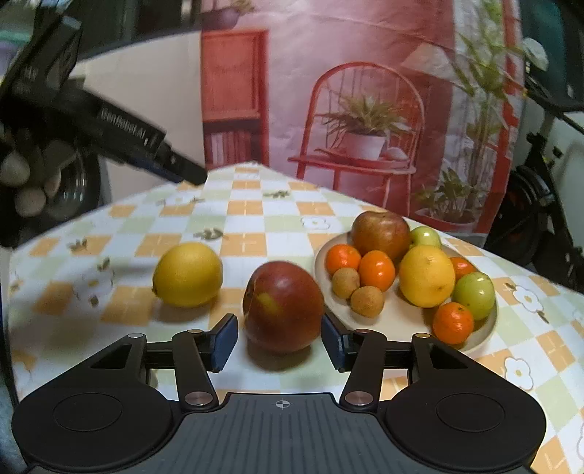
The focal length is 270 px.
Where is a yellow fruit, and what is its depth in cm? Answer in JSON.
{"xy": [187, 279], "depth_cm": 20.9}
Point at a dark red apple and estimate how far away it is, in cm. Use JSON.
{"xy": [283, 298], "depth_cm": 17.7}
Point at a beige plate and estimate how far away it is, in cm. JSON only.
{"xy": [400, 319], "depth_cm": 22.4}
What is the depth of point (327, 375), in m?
0.18
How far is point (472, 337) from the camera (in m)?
0.19
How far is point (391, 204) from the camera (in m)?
0.94
